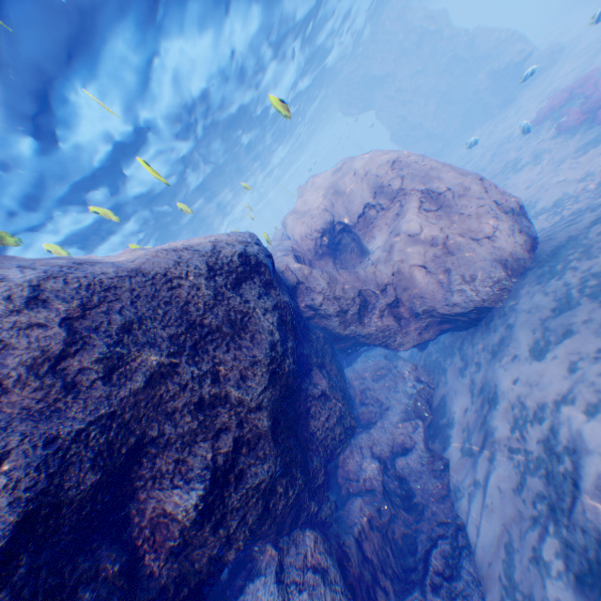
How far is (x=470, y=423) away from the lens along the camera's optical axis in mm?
6031

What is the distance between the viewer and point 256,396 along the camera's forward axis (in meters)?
4.25

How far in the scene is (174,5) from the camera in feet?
28.0

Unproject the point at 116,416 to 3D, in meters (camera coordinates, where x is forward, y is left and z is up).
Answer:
(3.34, 2.04, -1.29)

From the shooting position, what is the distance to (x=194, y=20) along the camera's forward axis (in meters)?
9.55

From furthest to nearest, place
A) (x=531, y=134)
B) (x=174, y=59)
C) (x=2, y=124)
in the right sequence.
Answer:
1. (x=531, y=134)
2. (x=174, y=59)
3. (x=2, y=124)

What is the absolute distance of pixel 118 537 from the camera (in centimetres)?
320

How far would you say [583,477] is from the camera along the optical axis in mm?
3594

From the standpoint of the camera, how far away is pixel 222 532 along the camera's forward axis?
3.58 meters

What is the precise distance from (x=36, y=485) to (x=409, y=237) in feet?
24.8

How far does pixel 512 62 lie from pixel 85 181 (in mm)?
27958

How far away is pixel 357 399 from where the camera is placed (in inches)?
349

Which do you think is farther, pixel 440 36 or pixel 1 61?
pixel 440 36

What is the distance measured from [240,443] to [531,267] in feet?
22.4

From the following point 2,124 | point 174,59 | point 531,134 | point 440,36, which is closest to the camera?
point 2,124

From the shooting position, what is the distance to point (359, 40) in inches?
1045

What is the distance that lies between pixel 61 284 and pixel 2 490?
2090 mm

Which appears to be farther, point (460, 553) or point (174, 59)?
point (174, 59)

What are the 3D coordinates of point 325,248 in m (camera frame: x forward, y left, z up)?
(9.41, -0.78, 1.63)

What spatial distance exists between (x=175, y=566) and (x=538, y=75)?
33.3 metres

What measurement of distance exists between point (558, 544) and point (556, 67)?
95.0 ft

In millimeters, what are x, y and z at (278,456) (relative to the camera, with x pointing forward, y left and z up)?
(4316, 317, -2246)
